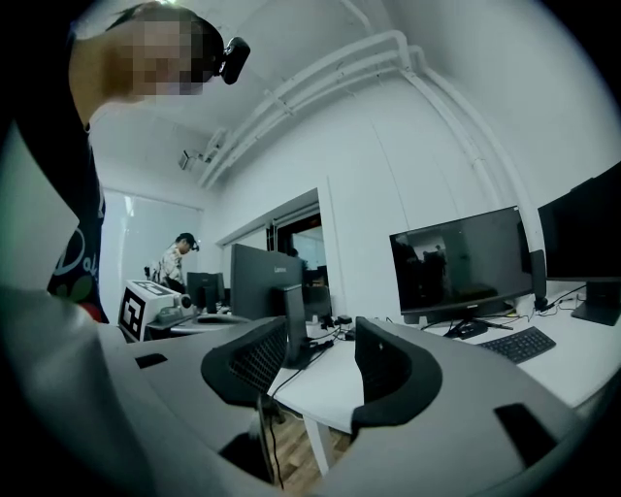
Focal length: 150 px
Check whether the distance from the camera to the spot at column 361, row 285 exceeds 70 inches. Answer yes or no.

No

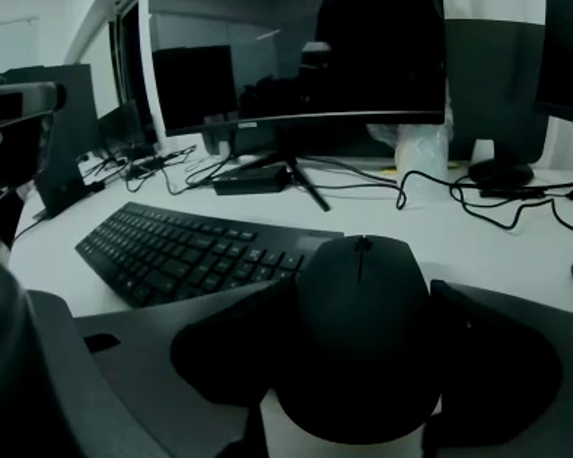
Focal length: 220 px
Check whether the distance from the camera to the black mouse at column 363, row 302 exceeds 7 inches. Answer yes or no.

No

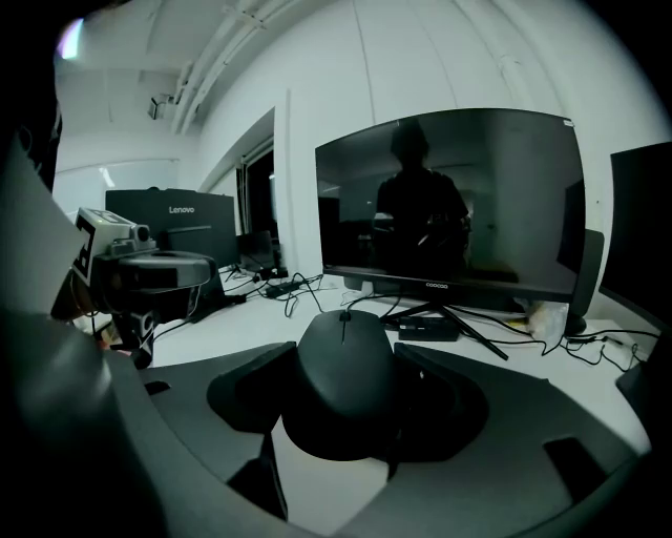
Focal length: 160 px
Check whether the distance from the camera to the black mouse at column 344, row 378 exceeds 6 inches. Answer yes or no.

No

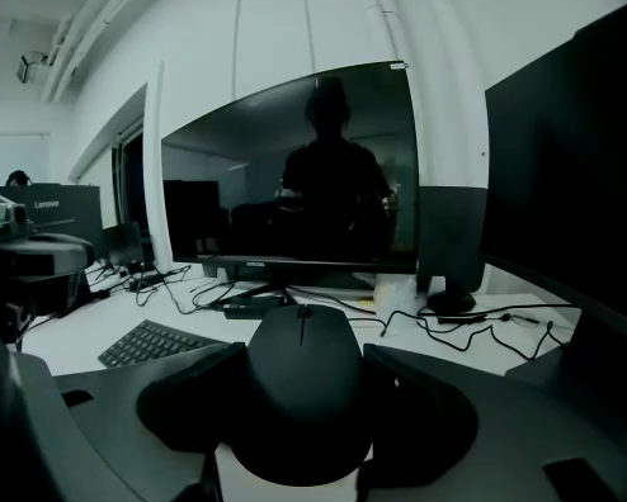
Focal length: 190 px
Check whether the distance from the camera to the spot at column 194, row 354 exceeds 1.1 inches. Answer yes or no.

Yes

